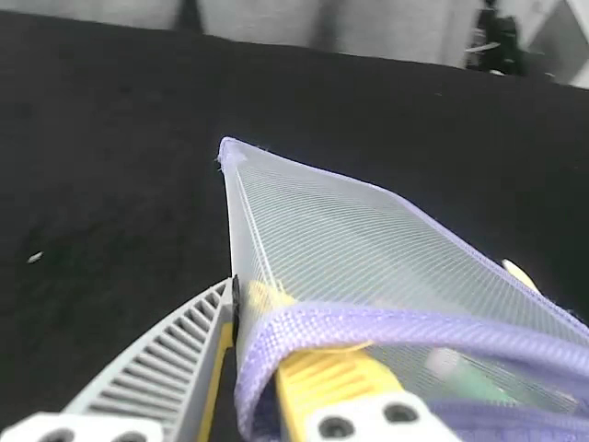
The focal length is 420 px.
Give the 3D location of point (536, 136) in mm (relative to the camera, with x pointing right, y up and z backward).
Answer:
(229, 71, -381)

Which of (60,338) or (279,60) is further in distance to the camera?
(279,60)

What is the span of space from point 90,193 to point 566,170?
0.39 meters

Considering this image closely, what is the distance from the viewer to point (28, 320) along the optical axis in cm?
26.8

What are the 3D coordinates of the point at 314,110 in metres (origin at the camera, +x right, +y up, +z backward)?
(0.028, 0.095, -0.377)

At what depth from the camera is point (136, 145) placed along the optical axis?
0.35m

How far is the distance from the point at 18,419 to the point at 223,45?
0.33 metres

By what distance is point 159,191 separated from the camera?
32.4 cm

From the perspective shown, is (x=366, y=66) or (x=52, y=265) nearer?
(x=52, y=265)

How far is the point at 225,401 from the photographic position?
24.9 centimetres

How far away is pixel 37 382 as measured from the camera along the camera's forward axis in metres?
0.25

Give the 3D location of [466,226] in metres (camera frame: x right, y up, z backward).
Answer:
(0.142, -0.009, -0.326)

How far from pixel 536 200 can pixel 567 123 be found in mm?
105

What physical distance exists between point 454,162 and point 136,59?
305mm

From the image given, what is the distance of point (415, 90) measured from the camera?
398 millimetres

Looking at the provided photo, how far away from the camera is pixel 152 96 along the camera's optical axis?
1.234 feet

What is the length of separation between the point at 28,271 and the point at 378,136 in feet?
0.95

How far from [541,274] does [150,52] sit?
384mm

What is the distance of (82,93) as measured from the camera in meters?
0.37

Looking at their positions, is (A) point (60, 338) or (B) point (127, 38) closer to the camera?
(A) point (60, 338)

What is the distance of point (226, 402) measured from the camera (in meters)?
0.25
